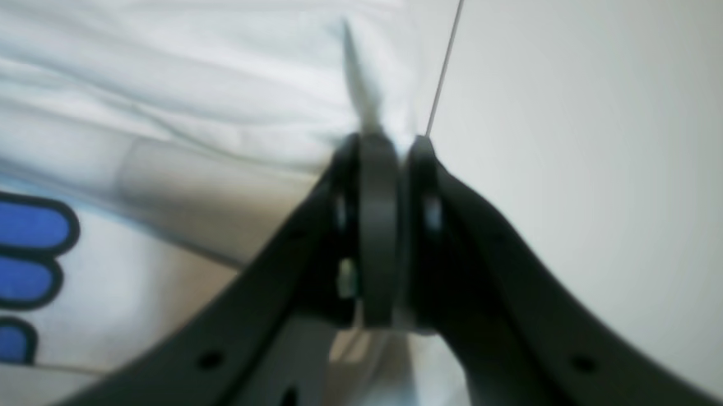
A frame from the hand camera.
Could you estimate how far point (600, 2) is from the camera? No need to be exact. about 19 centimeters
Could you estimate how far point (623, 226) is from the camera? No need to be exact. about 18 centimeters
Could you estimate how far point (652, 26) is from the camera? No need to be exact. about 19 centimeters
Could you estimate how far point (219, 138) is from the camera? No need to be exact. about 14 centimeters
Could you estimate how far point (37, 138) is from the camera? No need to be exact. about 14 centimeters
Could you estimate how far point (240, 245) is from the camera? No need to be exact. about 14 centimeters
